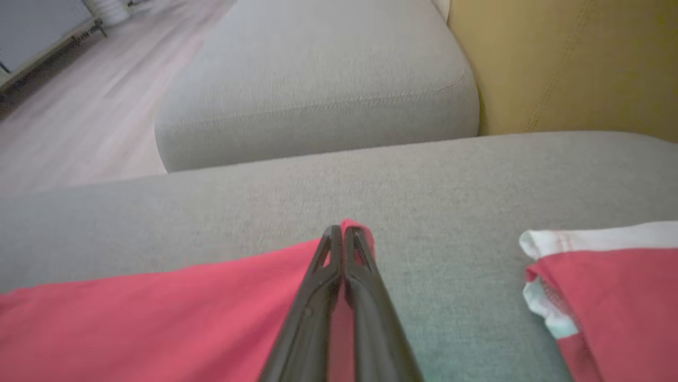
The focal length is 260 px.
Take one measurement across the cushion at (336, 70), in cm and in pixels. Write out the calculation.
Actual size ~ 50.2 cm
Endpoints: (169, 90), (463, 56)
Apparent size = sqrt((463 - 169)**2 + (90 - 56)**2) = 296 px
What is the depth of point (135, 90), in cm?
134.6
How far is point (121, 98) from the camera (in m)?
1.32
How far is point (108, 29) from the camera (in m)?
2.31
